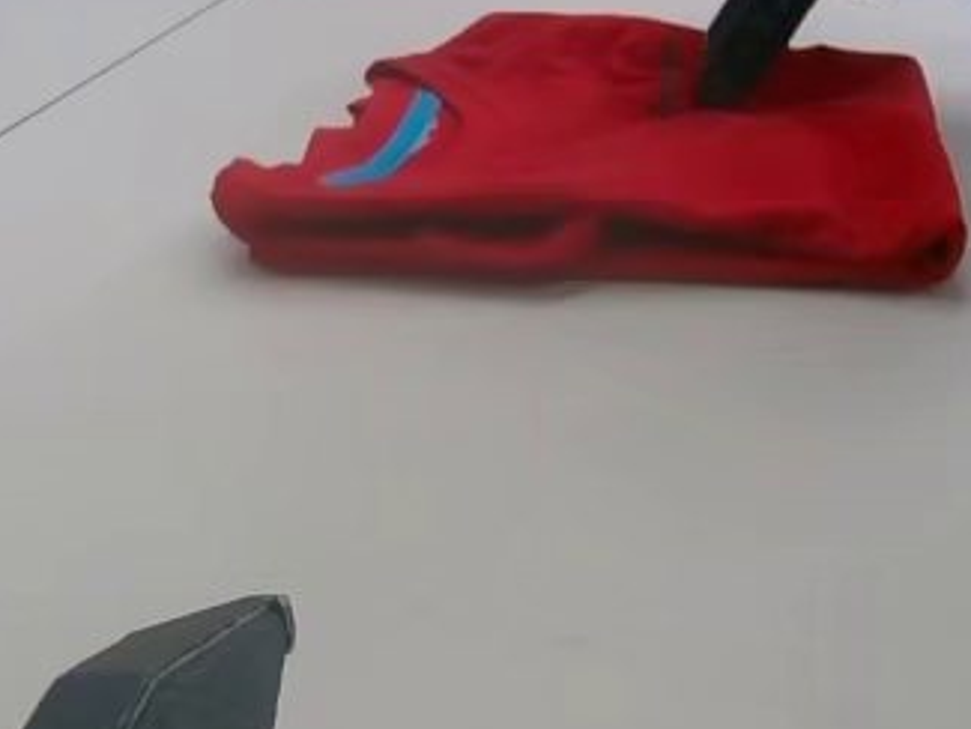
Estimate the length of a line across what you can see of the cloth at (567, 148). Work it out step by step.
True span ≈ 22.1 cm
Edges: (313, 143), (946, 157)
Apparent span = √((946 - 313)² + (157 - 143)²) = 633 px
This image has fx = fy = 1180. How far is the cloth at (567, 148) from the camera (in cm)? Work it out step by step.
Distance from the camera = focal length × true span / apparent span = 1180 × 22.1 / 633 = 41.2 cm
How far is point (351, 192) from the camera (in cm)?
36.4
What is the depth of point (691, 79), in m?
0.459
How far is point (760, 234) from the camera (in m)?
0.355
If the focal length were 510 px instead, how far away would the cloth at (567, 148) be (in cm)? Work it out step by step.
Distance from the camera = focal length × true span / apparent span = 510 × 22.1 / 633 = 17.8 cm
